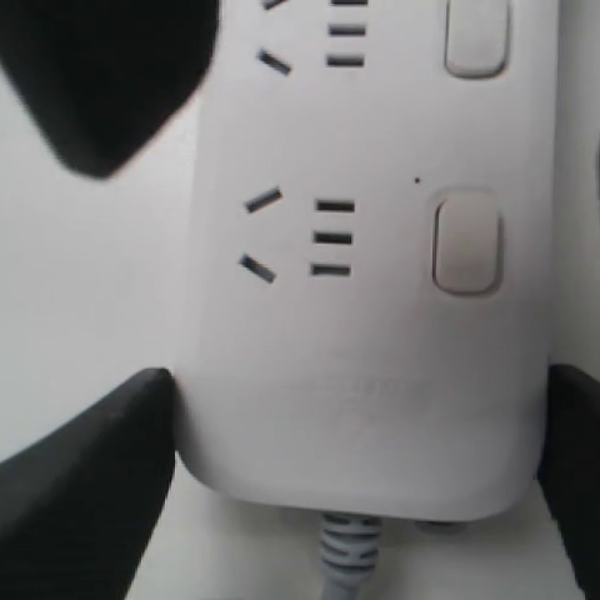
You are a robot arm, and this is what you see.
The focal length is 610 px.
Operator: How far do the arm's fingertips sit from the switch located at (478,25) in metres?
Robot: It's 0.083 metres.
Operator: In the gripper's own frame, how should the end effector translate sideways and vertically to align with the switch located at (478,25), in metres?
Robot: Go 0.023 metres to the right and 0.075 metres up.
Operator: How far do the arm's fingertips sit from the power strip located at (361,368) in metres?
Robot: It's 0.017 metres.
